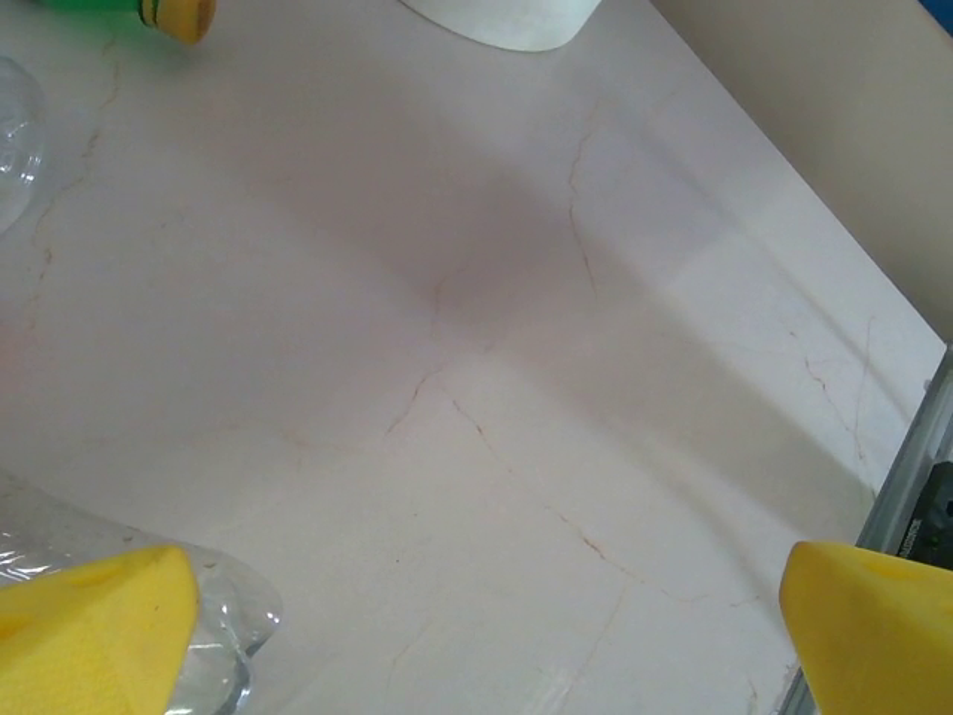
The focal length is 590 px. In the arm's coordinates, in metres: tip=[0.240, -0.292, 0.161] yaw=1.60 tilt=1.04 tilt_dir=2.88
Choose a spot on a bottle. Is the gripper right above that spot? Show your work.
Bottle: at (183, 21)
Going straight down, the gripper lands at: (309, 641)
Offset right in the picture: about -0.098 m
Offset up in the picture: about 0.246 m
Picture right, in the arm's axes = (cos(yaw), sin(yaw)) = (cos(1.60), sin(1.60)) = (-0.029, 1.000)
Picture up, in the arm's axes = (-sin(yaw), cos(yaw)) = (-1.000, -0.029)
Move = offset right * picture right + offset up * picture up = -0.098 * (-0.029, 1.000) + 0.246 * (-1.000, -0.029) = (-0.243, -0.105) m
Goal = tip + move = (0.240, -0.292) + (-0.243, -0.105) = (-0.003, -0.397) m
Length of the move = sqrt((-0.243)^2 + (-0.105)^2) = 0.265 m
Lined up (within 0.02 m)? 0.265 >= 0.02, so no
